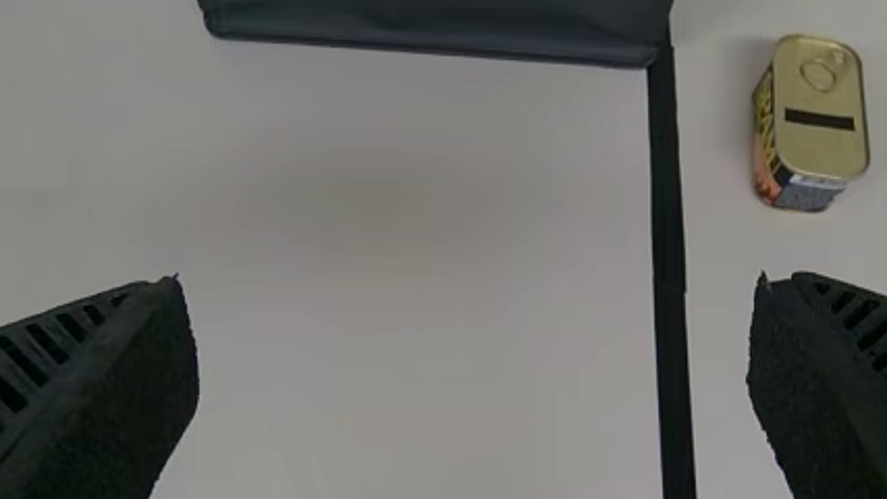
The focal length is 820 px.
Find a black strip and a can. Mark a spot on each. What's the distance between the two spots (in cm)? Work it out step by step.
Black strip: pixel (665, 169), depth ~ 51.0 cm
Can: pixel (809, 111), depth ~ 48.1 cm
Difference in the image plane ~ 8.6 cm
Depth difference = 51.0 - 48.1 = 2.9 cm
Distance = sqrt(difference in the image plane**2 + depth difference**2) = sqrt(8.6**2 + 2.9**2) = 9.1 cm
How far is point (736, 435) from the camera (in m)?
0.441
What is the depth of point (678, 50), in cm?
55.2
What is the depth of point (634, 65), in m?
0.539
